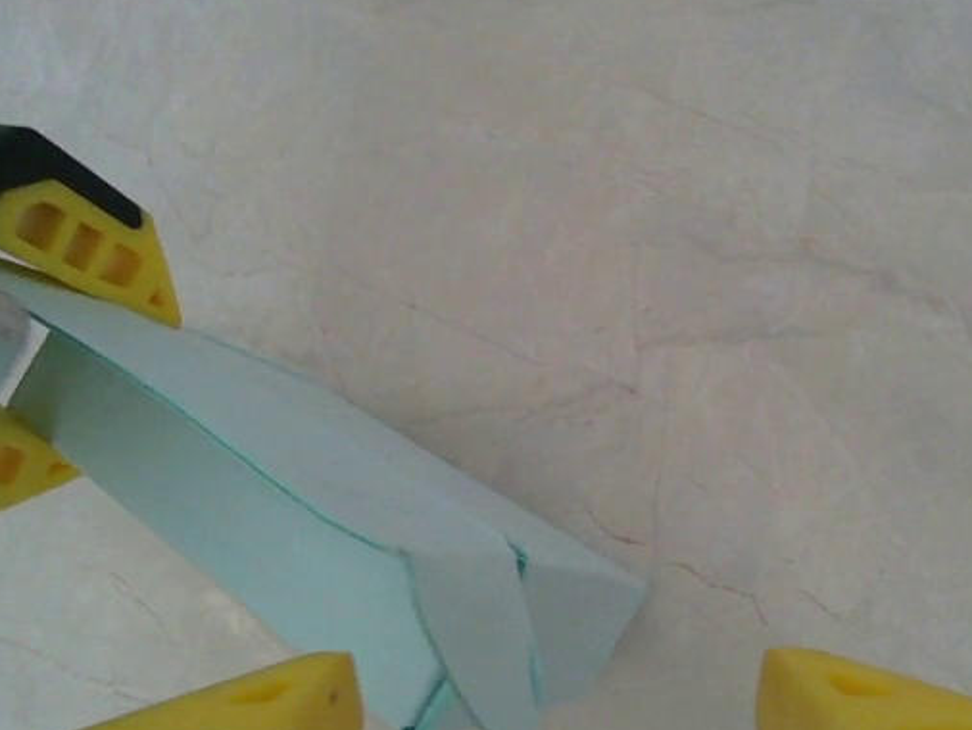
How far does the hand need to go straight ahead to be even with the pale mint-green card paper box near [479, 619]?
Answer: 28 millimetres
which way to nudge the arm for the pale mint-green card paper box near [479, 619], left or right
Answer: Left
